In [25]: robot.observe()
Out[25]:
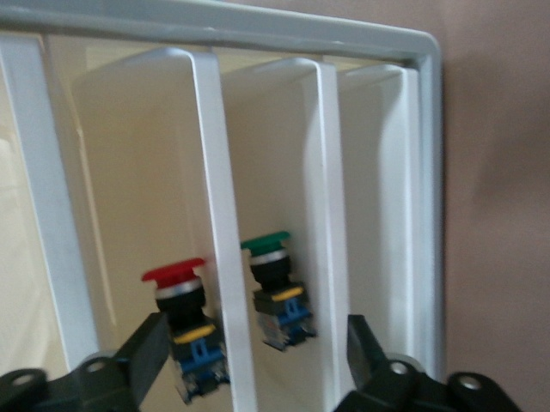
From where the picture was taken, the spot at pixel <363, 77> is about 224 mm away.
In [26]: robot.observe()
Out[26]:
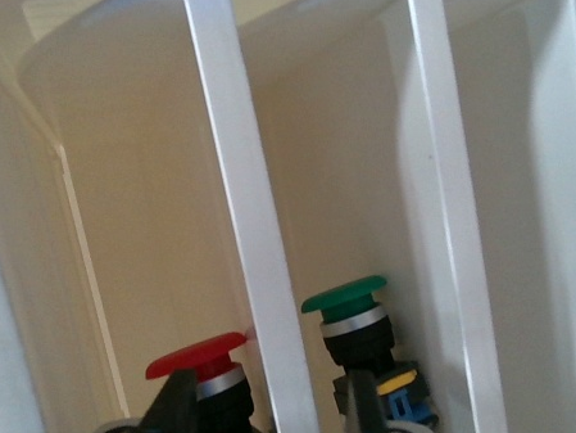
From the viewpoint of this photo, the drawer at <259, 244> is 132 mm away.
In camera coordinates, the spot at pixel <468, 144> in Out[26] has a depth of 235 mm.
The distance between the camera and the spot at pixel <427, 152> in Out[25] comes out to 217 mm.
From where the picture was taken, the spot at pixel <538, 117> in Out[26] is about 197 mm away.
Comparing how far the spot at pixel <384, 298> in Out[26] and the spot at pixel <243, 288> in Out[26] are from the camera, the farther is the spot at pixel <384, 298> in Out[26].
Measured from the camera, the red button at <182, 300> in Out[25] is 195 mm away.
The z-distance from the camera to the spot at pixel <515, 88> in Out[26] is 205 mm.
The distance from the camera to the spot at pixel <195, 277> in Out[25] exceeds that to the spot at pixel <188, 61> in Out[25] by 53 mm.
